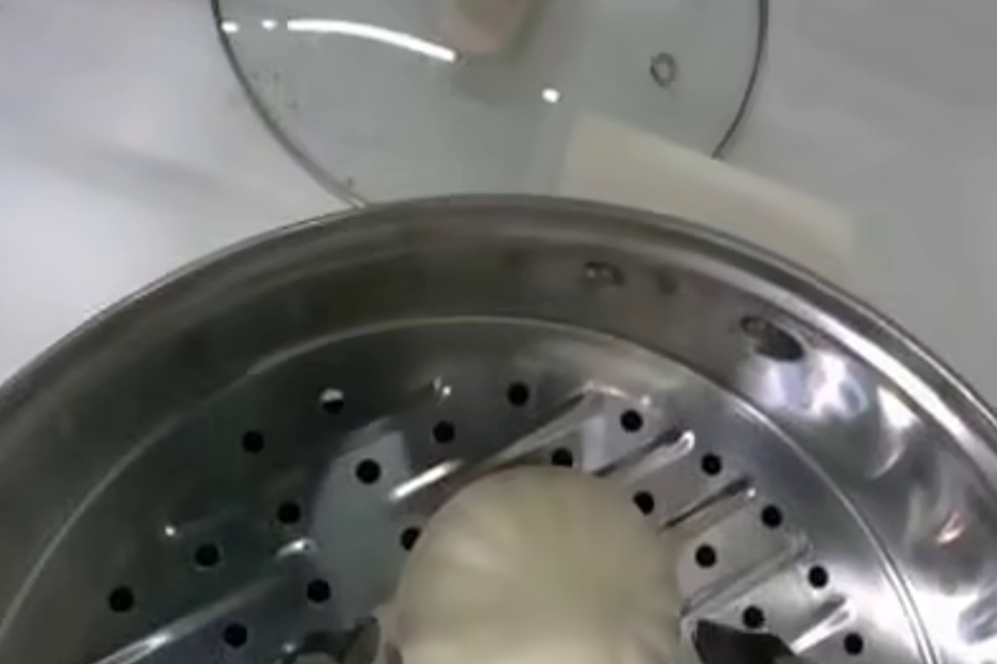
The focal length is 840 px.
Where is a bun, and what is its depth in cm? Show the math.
Position in the image: (517, 619)
Edges: (395, 591), (680, 591)
Size in pixels = 680 - 395 = 285 px
Real size ~ 7.3 cm
Depth = focal length * real size / size in pixels = 840 * 7.3 / 285 = 21.5 cm
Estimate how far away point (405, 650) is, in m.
0.21
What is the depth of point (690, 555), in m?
0.25
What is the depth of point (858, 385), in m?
0.20
